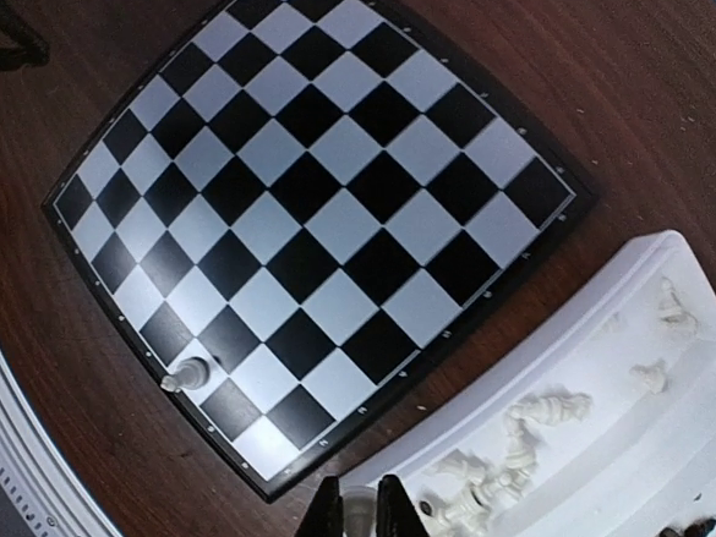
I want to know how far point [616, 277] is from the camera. Its depth is about 200 mm.
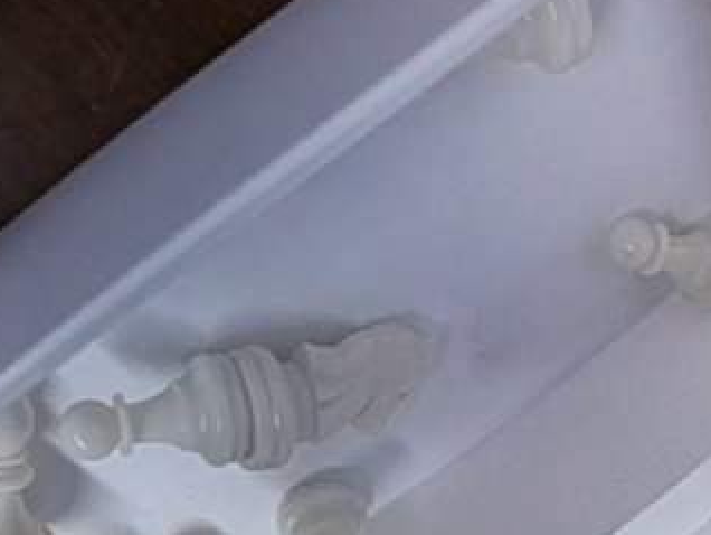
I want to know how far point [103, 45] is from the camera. Its depth is about 89 mm.
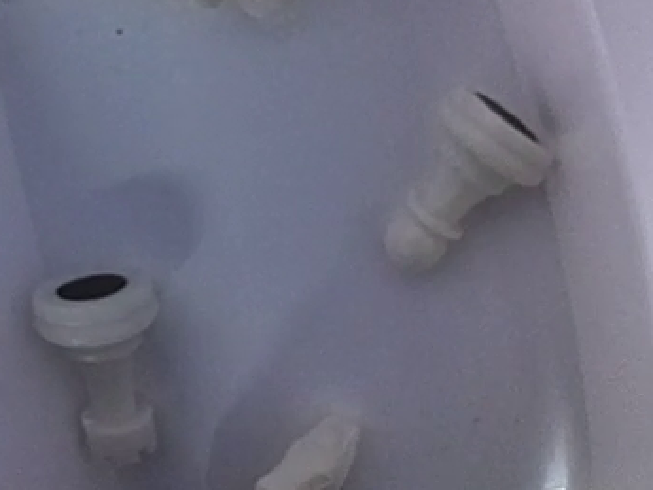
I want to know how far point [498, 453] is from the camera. Its depth is about 93 mm.
